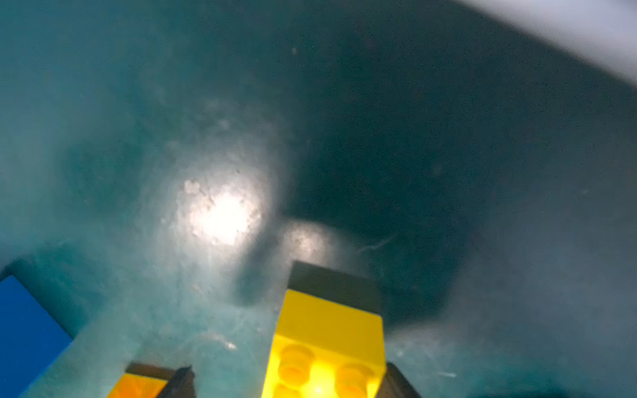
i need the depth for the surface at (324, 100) 8.2 cm
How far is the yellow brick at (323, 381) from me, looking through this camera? 8.5 cm
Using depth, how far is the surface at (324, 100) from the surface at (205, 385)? 12.1 cm
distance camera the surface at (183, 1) 7.6 cm
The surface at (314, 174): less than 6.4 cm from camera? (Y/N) N
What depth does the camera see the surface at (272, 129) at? 8.6 cm
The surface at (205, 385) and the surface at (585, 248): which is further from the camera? The surface at (205, 385)
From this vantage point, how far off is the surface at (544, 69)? 7.7 cm
